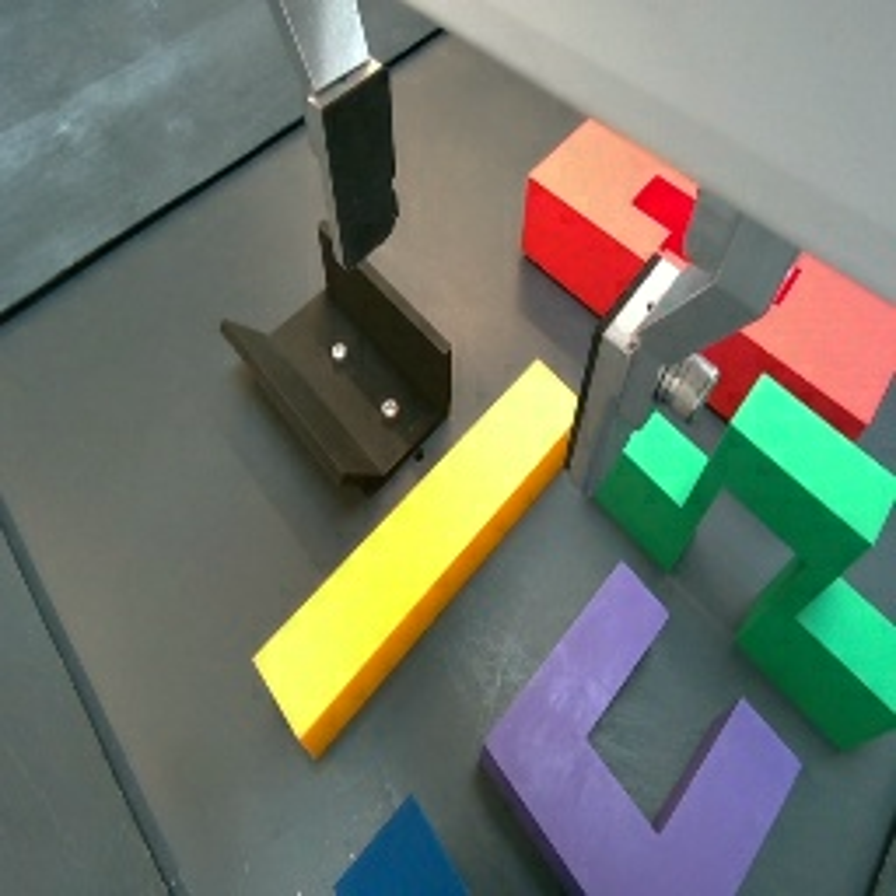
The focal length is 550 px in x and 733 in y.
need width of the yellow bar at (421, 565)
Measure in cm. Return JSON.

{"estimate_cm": 5.2}

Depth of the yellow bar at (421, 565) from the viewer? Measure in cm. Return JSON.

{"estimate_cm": 27.0}

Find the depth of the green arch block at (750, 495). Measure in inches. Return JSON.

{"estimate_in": 9.4}

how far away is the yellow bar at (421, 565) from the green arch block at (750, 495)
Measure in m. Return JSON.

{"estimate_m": 0.152}

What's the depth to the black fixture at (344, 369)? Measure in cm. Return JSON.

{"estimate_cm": 36.2}

